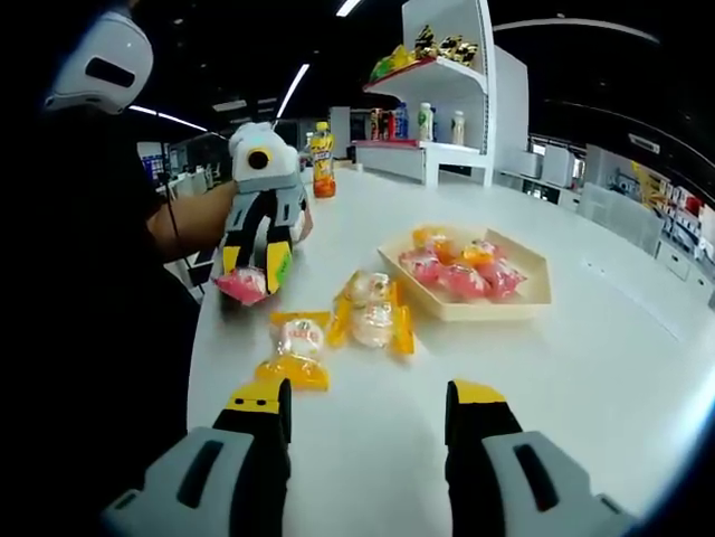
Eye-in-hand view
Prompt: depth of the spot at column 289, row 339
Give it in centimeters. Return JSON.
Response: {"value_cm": 16.0}

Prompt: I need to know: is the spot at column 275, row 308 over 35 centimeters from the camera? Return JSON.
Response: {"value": false}

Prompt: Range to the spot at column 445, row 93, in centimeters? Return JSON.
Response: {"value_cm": 85.4}

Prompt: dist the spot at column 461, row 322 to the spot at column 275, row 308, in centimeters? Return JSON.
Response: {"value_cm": 18.0}

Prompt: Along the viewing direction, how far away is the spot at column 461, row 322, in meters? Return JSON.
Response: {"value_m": 0.202}

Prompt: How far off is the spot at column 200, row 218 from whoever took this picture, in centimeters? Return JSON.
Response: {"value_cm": 29.2}

